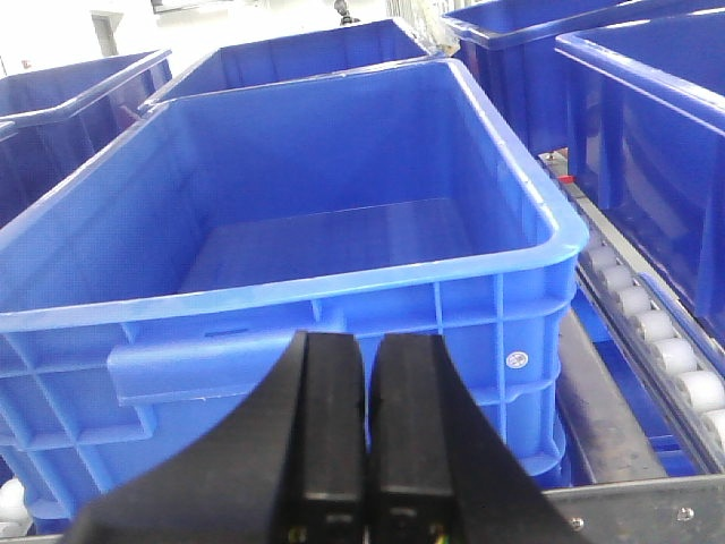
Find the depth of point column 185, row 363. Tell me briefly. Maybe 24.0 cm.
Find the depth of point column 303, row 394. Tell me briefly. Maybe 9.6 cm.
Find the depth of the large empty blue crate seen at column 340, row 283. Tell me briefly. Maybe 23.1 cm.
Find the depth of point column 301, row 359. Tell me briefly. Maybe 10.4 cm.
Find the depth of point column 715, row 215. Tell me briefly. Maybe 37.5 cm.
